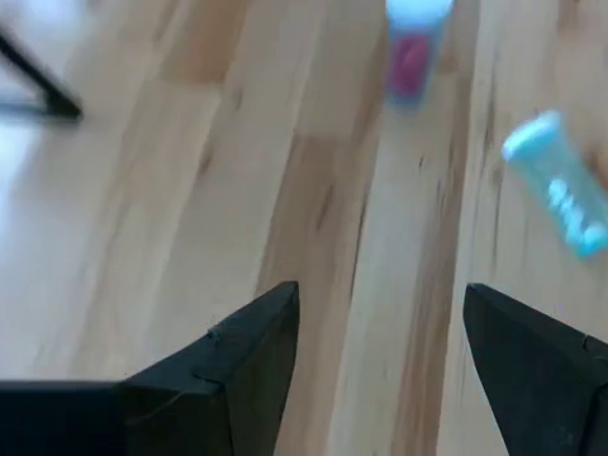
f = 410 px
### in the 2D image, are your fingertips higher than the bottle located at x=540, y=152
No

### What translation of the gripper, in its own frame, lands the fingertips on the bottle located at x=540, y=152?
Right: 7.5 cm; up: 2.6 cm; forward: 9.2 cm

